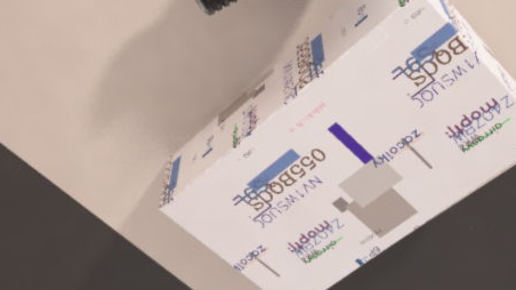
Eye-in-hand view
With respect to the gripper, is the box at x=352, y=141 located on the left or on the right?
right

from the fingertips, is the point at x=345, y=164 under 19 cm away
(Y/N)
N

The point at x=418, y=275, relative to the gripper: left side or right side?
right

